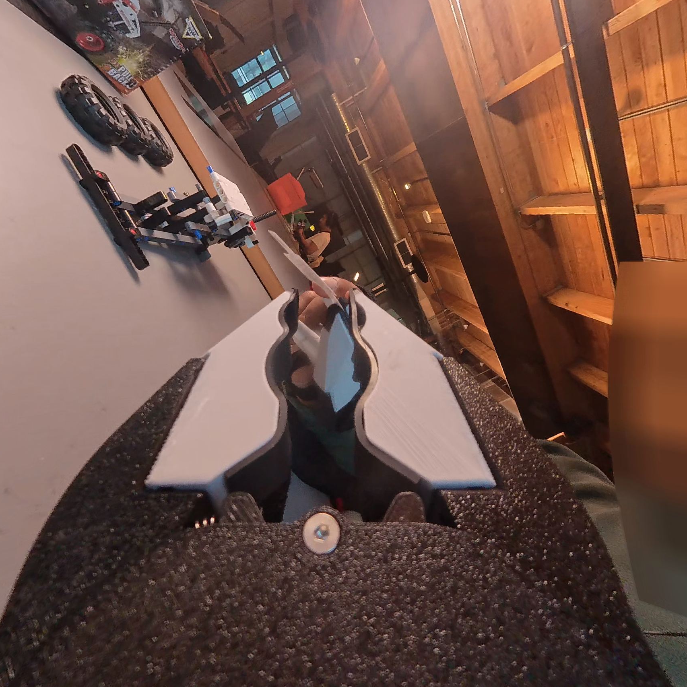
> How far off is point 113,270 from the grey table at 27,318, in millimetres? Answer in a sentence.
distance from the grey table at 27,318 to point 113,270 is roughly 88 millimetres
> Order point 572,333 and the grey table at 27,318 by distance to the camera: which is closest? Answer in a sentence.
In this photo, of point 572,333 and the grey table at 27,318, the one closer to the camera is the grey table at 27,318.
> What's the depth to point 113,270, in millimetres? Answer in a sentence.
The distance between the camera and point 113,270 comes out to 222 millimetres.
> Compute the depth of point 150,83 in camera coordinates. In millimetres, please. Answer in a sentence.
The range from the camera to point 150,83 is 503 millimetres.
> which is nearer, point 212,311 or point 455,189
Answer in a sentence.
Between point 212,311 and point 455,189, the lens is nearest to point 212,311.
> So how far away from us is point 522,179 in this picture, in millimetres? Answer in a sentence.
Along the camera's viewing axis, point 522,179 is 3732 millimetres out.
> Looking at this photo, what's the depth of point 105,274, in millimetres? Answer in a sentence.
Seen from the camera, point 105,274 lies at a depth of 213 millimetres.
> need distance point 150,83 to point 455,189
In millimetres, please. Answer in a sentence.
The Euclidean distance from point 150,83 to point 455,189 measures 3920 millimetres.
